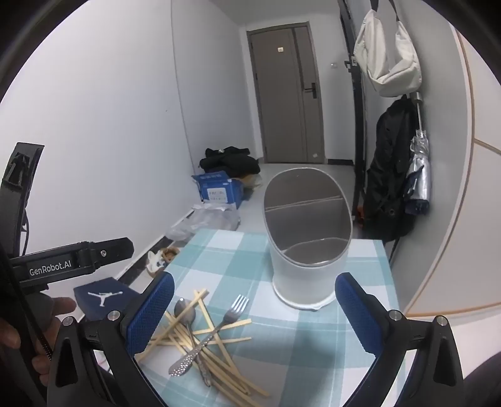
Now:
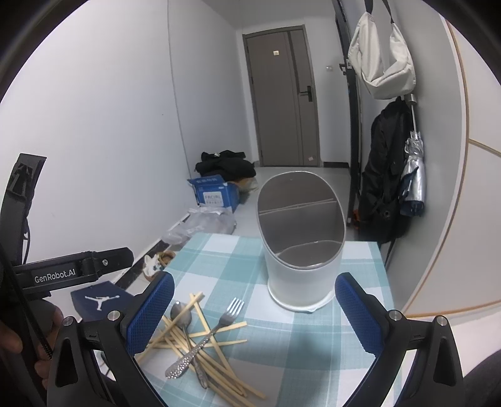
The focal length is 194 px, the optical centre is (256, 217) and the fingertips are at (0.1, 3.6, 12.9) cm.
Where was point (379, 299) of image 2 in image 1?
[381, 298]
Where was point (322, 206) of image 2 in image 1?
[328, 203]
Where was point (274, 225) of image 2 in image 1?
[280, 222]
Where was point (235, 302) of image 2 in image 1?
[240, 299]
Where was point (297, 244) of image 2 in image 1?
[304, 241]
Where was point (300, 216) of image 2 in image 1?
[306, 213]
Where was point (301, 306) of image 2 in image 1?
[306, 303]
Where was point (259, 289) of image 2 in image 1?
[264, 286]
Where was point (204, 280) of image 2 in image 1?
[209, 277]
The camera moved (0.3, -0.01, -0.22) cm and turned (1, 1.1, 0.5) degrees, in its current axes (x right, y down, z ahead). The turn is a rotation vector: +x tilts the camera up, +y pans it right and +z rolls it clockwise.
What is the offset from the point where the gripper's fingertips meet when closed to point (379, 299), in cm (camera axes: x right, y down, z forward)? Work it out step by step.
Same point in image 1: (381, 298)
Lens distortion: too large to triangulate
Estimated depth ≈ 23.9 cm
Right of the camera ≈ 19.6 cm
Down from the camera ≈ 12.9 cm
From the fingertips = (right, down, depth) − fingertips = (19.6, 12.9, 23.9) − (0.1, 3.6, 12.9) = (19.5, 9.3, 11.0) cm
If I closed now, would that point be between the fingertips? no
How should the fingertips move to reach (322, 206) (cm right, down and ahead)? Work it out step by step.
Same point in image 1: (328, 203)
Lens distortion: small
With the camera's turn undone = (328, 203) rotated by (-1, -1.1, -0.5) degrees = (324, 206)
Shift in x = 324 − 322 = 2 px, too small to triangulate
Estimated depth ≈ 24.2 cm
Right of the camera ≈ 8.7 cm
Down from the camera ≈ -1.4 cm
From the fingertips = (right, down, depth) − fingertips = (8.7, -1.4, 24.2) − (0.1, 3.6, 12.9) = (8.6, -5.0, 11.3) cm
If I closed now, would that point be between the fingertips? no
